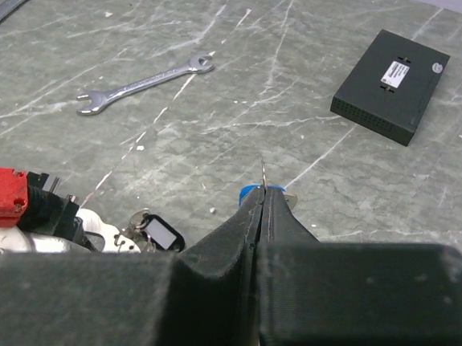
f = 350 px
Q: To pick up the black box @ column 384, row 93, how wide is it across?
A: 3.8 inches.
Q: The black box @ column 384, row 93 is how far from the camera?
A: 16.3 inches.
